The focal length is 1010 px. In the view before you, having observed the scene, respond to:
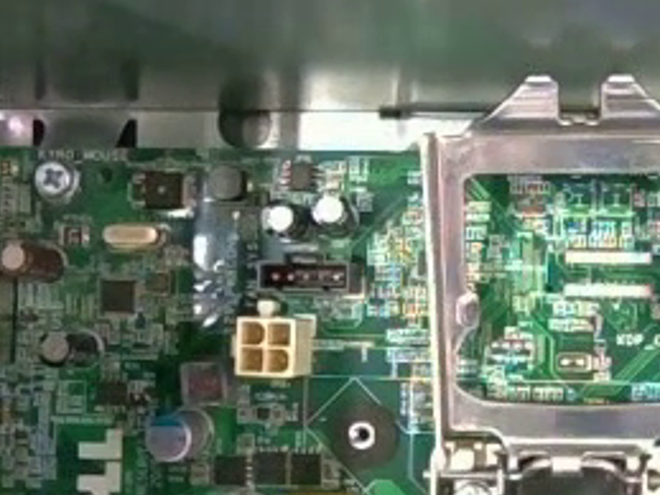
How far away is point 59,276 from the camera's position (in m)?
0.190

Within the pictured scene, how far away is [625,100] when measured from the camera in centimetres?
14.4

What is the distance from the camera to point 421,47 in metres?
0.143

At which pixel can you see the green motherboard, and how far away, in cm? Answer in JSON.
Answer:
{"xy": [169, 419], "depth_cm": 17.7}

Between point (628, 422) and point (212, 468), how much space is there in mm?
73

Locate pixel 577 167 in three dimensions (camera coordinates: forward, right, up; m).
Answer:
(0.150, 0.038, 0.012)

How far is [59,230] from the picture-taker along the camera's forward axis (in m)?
0.191

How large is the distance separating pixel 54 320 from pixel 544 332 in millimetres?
87

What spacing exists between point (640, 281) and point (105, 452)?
9.9 centimetres

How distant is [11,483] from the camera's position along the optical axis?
0.190 meters

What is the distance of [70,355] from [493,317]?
0.238 feet

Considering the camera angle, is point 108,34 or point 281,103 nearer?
point 108,34

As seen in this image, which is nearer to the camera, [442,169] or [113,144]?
[442,169]

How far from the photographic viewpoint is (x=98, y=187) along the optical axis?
0.190m

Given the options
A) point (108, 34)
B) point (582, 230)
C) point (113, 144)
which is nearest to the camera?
point (108, 34)

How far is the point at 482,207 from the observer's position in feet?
0.576

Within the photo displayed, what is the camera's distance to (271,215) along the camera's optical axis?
172 millimetres

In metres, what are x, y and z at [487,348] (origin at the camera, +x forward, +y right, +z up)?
(0.174, 0.028, -0.018)
